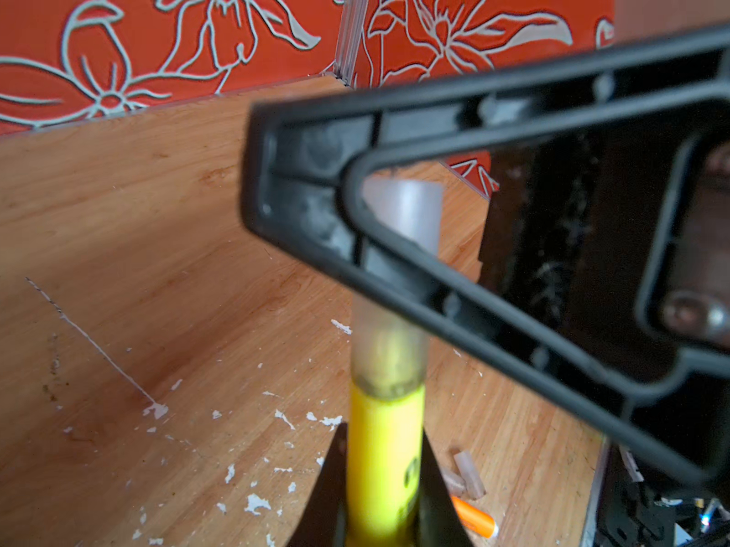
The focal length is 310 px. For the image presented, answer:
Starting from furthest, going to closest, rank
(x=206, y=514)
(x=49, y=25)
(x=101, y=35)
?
(x=101, y=35)
(x=49, y=25)
(x=206, y=514)

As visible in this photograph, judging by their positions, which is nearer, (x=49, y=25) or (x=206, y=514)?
(x=206, y=514)

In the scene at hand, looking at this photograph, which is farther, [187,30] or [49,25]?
[187,30]

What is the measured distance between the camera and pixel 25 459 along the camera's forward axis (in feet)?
0.748

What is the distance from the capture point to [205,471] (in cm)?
24.9

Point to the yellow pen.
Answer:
(385,426)

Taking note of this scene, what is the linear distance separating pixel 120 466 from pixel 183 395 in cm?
5.6

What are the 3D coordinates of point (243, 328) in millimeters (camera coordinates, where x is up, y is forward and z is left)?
(-52, 316, 121)

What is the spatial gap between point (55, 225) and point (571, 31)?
27.36 inches

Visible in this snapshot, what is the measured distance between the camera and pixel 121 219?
0.346 meters

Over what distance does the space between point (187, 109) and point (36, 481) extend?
1.474ft

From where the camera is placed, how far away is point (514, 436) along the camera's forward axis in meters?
0.329

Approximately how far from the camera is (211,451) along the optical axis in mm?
257

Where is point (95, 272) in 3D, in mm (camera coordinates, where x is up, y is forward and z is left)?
(2, 308, 263)

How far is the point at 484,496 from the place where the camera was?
0.953 feet

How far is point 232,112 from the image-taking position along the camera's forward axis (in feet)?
1.627

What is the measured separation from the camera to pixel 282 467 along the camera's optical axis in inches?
10.35

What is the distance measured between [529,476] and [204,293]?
37.4cm
